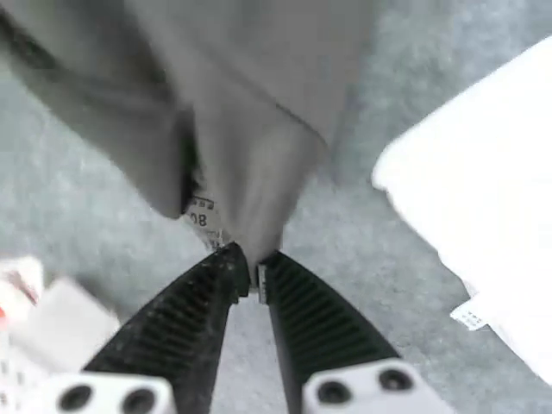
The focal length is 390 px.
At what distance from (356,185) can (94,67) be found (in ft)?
0.413

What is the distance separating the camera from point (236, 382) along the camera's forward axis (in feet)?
0.940

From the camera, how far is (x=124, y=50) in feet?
0.515

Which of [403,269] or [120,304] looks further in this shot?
[120,304]

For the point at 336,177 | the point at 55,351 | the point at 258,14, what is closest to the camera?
the point at 258,14

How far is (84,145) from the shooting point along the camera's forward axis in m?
0.200

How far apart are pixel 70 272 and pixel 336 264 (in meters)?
0.167

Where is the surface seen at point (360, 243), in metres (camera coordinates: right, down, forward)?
(0.047, 0.022, 0.208)

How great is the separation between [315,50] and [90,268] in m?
0.187

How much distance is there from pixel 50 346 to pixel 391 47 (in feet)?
0.781

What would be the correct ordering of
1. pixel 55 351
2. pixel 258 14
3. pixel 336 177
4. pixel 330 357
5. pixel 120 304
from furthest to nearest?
pixel 120 304
pixel 55 351
pixel 336 177
pixel 258 14
pixel 330 357

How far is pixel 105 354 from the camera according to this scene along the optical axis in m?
0.083

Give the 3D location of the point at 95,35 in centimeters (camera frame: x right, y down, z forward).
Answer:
(-6.9, -6.5, 15.4)

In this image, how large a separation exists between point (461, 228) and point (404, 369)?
0.114m

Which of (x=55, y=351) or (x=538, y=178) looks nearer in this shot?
(x=538, y=178)

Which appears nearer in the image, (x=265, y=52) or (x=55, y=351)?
(x=265, y=52)

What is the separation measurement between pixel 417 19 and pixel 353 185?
2.96 inches

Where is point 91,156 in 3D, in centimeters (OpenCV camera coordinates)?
(-9.3, -2.4, 20.3)

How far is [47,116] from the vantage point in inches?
7.67

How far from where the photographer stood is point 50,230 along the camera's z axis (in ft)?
0.762

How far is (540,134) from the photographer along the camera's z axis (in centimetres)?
14.9

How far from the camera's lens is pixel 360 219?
20.0 cm

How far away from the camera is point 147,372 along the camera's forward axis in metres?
0.081
